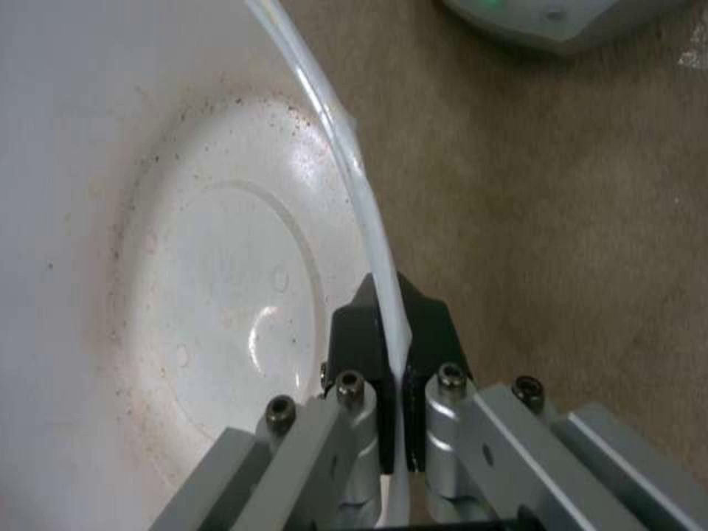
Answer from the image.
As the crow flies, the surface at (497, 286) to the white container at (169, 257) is 64 cm.
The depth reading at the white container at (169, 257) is 21 cm.
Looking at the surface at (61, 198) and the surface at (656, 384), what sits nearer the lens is the surface at (61, 198).
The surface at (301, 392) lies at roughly 19 cm from the camera.
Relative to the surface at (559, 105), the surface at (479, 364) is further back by 13 cm.
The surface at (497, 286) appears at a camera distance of 72 cm.
